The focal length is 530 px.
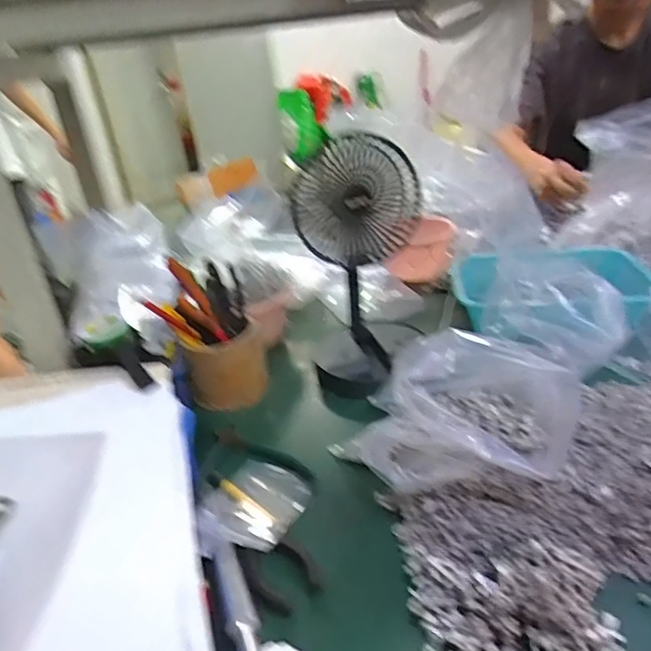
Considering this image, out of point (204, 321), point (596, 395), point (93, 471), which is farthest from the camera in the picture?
point (204, 321)

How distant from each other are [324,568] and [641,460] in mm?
289

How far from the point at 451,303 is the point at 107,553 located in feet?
1.680

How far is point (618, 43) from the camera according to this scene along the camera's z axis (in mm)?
902

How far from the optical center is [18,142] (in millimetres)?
656

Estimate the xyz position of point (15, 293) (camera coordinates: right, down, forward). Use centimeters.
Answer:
(-28.6, -3.0, 48.8)

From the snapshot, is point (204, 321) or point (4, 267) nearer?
point (4, 267)

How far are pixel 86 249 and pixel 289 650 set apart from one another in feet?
1.853

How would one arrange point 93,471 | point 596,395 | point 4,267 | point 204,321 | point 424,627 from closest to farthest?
point 424,627
point 93,471
point 4,267
point 596,395
point 204,321

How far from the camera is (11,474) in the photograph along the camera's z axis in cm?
43.3

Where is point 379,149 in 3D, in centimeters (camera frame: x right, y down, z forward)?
(6.7, -22.1, 66.4)

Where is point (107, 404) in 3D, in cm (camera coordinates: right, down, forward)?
(-19.9, 7.2, 48.4)

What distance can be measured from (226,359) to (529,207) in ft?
2.028

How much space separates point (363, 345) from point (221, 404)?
213 millimetres

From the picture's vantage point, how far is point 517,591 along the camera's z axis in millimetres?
377

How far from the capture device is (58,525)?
39.4 centimetres

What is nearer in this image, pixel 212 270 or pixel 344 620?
pixel 344 620

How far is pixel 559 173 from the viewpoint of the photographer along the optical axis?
0.904m

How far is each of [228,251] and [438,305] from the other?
1.109ft

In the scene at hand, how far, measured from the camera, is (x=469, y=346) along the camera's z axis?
1.588 ft

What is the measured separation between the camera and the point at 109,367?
1.685 feet

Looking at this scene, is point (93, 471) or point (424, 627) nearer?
point (424, 627)

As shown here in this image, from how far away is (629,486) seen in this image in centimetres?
44.5
